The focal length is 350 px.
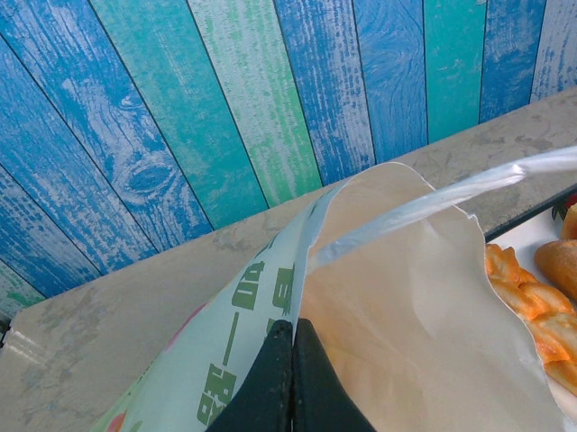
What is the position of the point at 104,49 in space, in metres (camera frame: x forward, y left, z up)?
(0.390, 0.208, 0.188)

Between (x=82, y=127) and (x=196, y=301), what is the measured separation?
0.259 metres

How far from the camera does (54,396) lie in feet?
1.314

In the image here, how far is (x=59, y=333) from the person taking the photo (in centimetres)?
47.0

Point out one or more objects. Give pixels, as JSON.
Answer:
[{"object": "paper bag", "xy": [406, 297]}]

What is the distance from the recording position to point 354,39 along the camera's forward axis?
18.05 inches

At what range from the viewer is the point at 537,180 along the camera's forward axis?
0.446m

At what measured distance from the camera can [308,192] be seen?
22.57 inches

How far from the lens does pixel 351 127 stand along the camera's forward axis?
529mm

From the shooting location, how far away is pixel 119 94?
1.380ft

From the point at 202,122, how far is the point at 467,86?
1.331 feet

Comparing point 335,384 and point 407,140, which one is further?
point 407,140

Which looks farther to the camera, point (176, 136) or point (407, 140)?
point (407, 140)

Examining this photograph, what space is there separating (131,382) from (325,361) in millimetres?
400

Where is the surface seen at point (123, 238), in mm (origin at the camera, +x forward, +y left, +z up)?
(532, 252, -34)

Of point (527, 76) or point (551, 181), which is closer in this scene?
point (551, 181)

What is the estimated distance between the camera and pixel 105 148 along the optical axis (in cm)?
45.1

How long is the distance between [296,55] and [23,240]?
453 mm
